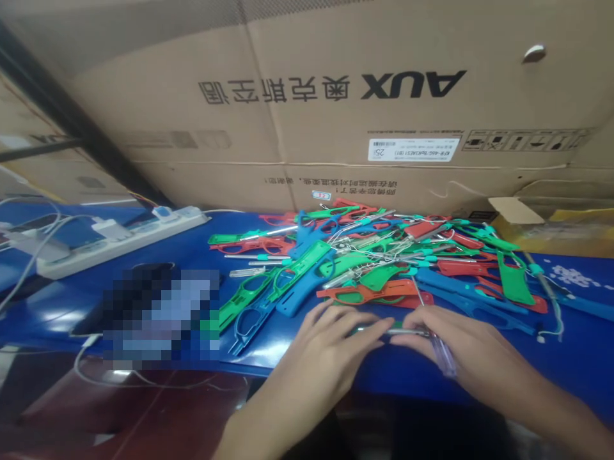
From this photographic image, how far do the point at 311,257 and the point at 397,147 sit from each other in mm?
293

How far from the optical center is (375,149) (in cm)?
34.8

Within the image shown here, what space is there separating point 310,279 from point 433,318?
190 millimetres

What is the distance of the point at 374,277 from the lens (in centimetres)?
31.0

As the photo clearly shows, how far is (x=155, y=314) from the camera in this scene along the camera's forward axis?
353mm

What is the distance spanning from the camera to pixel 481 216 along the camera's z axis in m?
0.414

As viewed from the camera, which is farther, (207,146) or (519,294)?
(207,146)

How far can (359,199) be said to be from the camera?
450 millimetres

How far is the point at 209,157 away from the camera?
0.462 m

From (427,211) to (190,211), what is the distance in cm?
56.8

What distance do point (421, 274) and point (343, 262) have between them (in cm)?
13.3

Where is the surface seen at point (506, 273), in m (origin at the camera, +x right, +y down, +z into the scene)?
(0.328, 0.095, 0.292)

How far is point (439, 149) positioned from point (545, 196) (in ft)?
0.835

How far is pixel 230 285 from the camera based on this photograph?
39.0cm

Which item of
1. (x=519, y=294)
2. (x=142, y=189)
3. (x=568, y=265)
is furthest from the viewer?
(x=142, y=189)

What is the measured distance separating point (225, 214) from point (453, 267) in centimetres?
56.3

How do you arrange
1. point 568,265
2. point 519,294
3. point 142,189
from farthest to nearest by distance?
1. point 142,189
2. point 568,265
3. point 519,294

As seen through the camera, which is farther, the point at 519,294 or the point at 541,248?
the point at 541,248

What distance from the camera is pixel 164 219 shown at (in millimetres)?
519

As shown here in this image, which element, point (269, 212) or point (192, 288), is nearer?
point (192, 288)

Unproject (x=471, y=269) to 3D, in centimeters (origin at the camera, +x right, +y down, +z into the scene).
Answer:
(28.3, 9.1, 31.4)

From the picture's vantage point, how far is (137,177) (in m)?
0.583

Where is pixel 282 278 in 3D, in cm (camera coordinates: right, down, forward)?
(-3.9, 11.0, 36.4)
